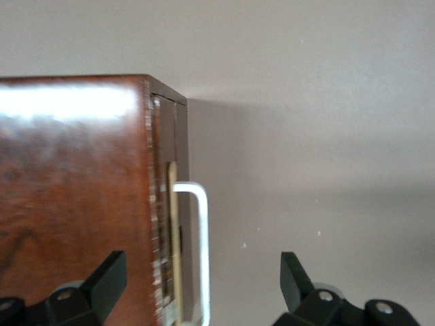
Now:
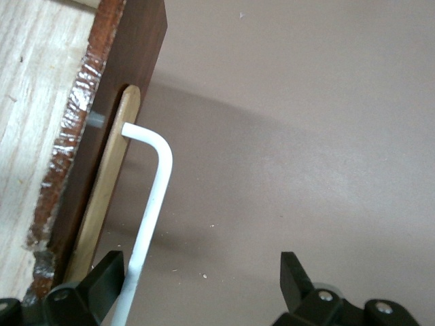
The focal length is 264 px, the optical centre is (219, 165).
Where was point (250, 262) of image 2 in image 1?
[347, 216]
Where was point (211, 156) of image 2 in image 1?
[304, 155]
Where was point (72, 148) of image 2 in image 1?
moved
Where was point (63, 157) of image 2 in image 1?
moved
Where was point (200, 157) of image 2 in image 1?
[296, 158]
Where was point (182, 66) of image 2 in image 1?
[267, 96]
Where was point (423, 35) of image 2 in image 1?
out of view
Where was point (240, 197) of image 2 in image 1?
[331, 176]
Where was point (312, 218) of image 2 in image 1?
[384, 177]
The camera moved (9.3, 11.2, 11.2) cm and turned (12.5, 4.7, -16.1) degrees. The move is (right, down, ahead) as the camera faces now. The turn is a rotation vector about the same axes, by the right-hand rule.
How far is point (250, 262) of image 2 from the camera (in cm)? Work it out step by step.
Same point in image 1: (347, 216)
Lens distortion: small
With the camera's turn undone = (347, 216) rotated by (-12.5, -4.7, 16.1) degrees = (303, 309)
Parallax in x = 303 - 250 = 53 px
Pixels from centre = 303 - 219 = 84 px
Depth = (focal length * move right - pixels from centre * move ahead) / parallax = (264 * 9.3 - 84 * 11.2) / 53 = (2455.2 - 940.8) / 53 = 1514.4 / 53 = 28.6 cm
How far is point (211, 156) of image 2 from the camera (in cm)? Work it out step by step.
Same point in image 1: (304, 155)
Lens distortion: small
With the camera's turn undone = (304, 155) rotated by (-12.5, -4.7, 16.1) degrees = (274, 233)
Parallax in y = 233 - 156 = 77 px
Pixels from centre = 233 - 165 = 68 px
Depth = (focal length * move down - pixels from centre * move ahead) / parallax = (264 * 11.2 - 68 * 11.2) / 77 = (2956.8 - 761.6) / 77 = 2195.2 / 77 = 28.5 cm
